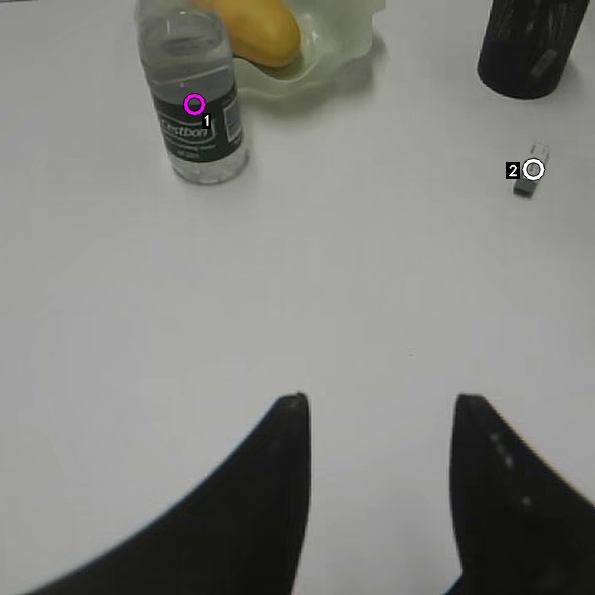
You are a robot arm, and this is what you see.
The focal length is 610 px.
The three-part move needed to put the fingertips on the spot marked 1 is 13 cm left, 4 cm up and 33 cm forward.
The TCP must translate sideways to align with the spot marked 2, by 13 cm right.
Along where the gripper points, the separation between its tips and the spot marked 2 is 42 cm.
